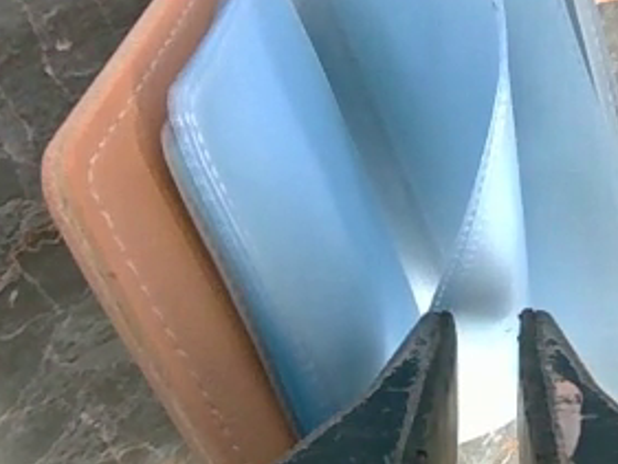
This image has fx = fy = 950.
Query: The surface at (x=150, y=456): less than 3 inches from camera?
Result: No.
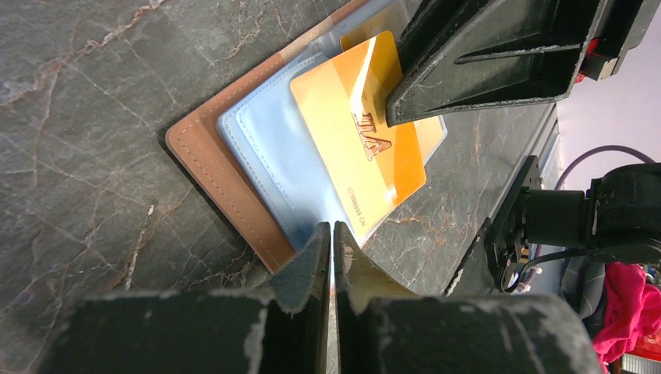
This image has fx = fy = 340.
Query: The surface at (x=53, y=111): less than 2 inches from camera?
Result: No.
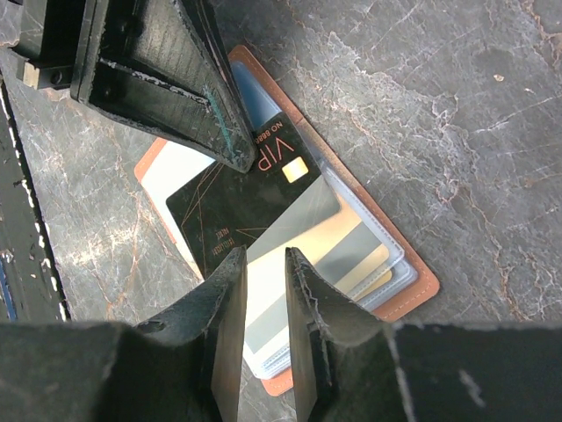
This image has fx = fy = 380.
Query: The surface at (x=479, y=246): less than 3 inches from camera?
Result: No.
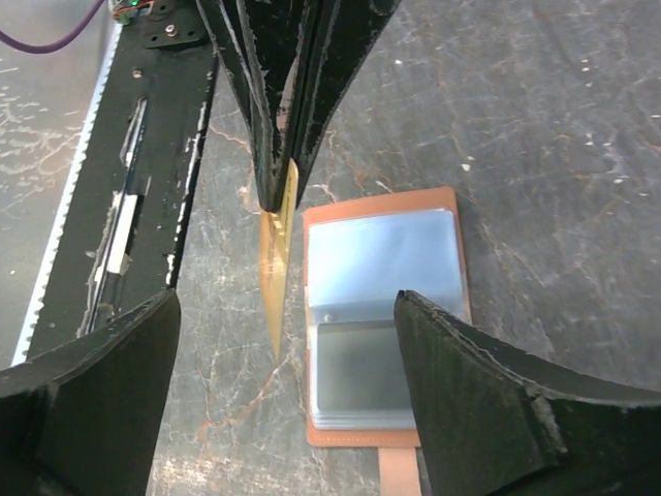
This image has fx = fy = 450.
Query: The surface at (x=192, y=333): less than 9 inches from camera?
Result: No.
